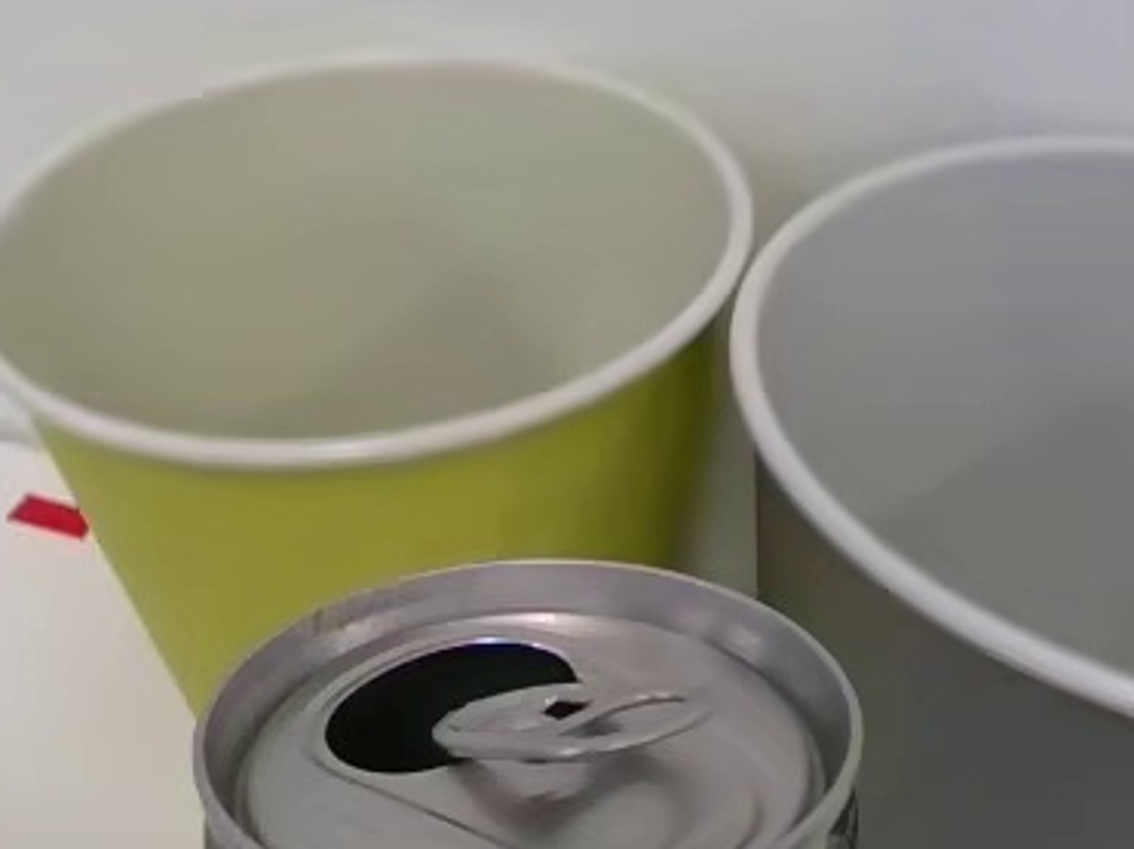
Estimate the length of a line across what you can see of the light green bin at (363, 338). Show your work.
Real span: about 17.8 cm
Edge pixels: (50, 454), (753, 229)
Apparent span = sqrt((753 - 50)^2 + (454 - 229)^2) = 738 px
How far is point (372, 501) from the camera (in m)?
0.256
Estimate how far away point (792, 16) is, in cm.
34.7
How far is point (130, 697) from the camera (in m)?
0.491
